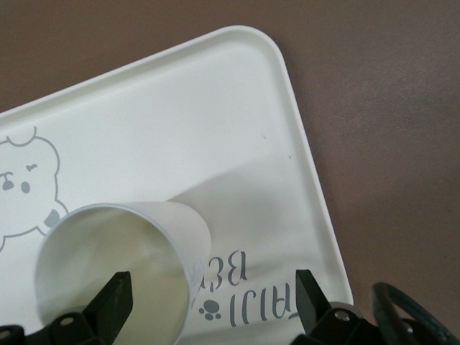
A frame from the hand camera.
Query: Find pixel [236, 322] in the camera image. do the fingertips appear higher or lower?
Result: higher
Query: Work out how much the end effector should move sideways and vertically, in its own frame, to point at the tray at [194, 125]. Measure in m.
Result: 0.016 to the left, then 0.090 up
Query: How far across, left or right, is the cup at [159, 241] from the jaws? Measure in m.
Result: 0.042 to the left
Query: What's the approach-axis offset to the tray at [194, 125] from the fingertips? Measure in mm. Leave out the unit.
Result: 47
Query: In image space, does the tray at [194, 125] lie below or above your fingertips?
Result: above
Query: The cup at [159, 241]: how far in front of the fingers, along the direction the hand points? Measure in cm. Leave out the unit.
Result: 3.9
